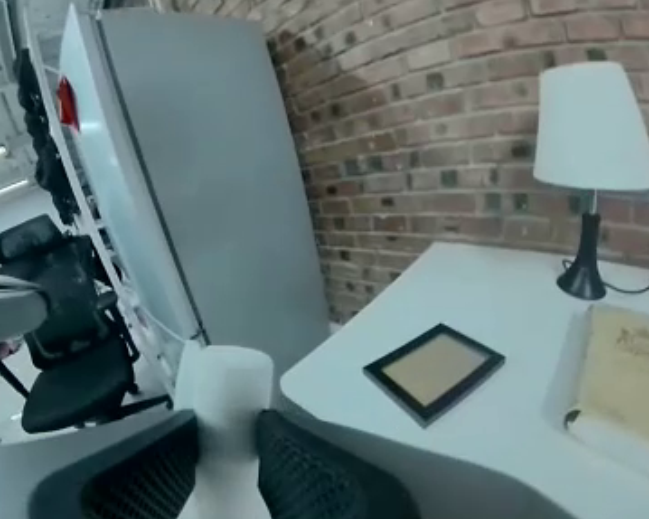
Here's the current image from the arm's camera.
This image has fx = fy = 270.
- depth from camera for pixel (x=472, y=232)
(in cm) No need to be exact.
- About 70 cm.
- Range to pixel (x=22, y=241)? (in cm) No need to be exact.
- About 75 cm.
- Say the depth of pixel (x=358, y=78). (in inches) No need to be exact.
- About 27 in.
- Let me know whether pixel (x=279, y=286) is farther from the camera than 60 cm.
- Yes.
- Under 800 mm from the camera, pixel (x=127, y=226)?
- Yes.
